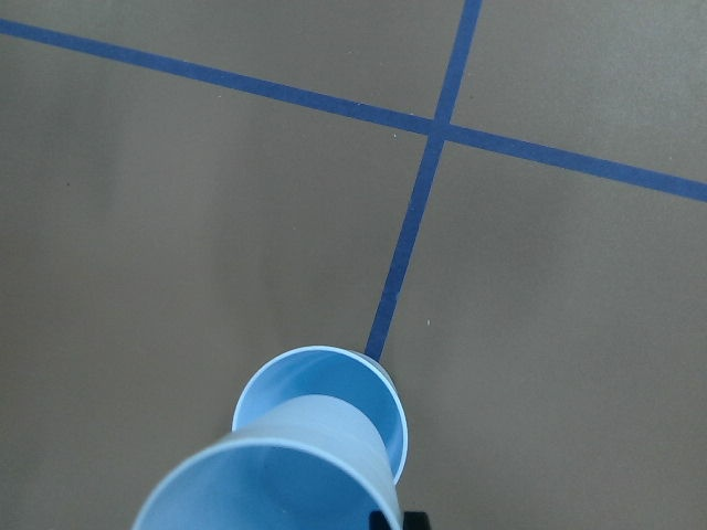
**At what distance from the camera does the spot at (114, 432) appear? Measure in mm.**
322mm

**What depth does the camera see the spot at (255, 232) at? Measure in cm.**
31.7cm

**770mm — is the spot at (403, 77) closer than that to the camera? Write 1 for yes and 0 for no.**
1

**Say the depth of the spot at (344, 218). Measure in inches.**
12.2in

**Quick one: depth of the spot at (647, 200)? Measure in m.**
0.285m

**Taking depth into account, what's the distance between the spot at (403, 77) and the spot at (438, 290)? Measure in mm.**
131mm

